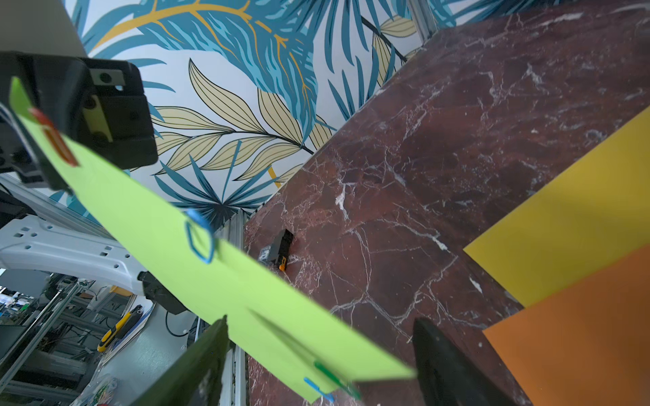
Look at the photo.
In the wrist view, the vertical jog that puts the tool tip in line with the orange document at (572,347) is 0.069 m down.
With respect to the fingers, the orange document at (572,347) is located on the right.
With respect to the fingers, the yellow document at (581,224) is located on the right.
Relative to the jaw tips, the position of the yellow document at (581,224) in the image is higher.
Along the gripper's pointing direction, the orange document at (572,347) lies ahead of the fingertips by 0.038 m.
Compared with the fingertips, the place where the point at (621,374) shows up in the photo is lower.
